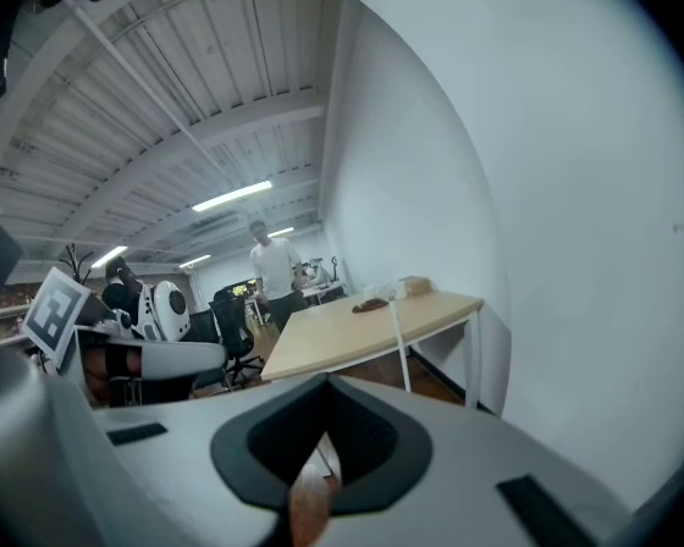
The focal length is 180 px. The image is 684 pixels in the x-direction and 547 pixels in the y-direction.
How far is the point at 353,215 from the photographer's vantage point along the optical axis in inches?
93.33

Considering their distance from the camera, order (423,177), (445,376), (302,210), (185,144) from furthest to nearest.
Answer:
(302,210) → (185,144) → (445,376) → (423,177)

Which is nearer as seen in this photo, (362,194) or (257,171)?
(362,194)

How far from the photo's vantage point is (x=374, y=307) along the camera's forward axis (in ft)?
3.68

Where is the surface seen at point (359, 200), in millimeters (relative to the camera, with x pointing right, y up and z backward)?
(202, 808, -1978)

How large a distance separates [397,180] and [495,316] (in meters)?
0.99

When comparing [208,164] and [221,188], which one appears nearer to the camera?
[208,164]

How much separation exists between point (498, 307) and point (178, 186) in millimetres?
3994

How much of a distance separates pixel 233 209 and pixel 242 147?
2.13 metres

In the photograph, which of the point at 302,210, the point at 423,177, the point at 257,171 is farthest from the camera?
the point at 302,210

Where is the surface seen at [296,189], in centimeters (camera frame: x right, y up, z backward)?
(-105.2, 196.8, -402.2)

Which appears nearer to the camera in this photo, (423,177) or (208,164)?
(423,177)

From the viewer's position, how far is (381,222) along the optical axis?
1639 millimetres

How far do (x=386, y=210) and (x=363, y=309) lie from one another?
0.85 meters

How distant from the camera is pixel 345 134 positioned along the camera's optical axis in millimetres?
1703

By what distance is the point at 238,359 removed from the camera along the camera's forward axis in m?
2.01

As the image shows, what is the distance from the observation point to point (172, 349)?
0.11 meters

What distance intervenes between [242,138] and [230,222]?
2573 mm

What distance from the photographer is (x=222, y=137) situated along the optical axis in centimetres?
146.3

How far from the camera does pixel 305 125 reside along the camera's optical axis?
2.12 m

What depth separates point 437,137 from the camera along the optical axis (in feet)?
2.27

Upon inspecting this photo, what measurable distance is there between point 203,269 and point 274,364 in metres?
5.30

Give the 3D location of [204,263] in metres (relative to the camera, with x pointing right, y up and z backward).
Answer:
(-3.914, 0.314, -4.470)
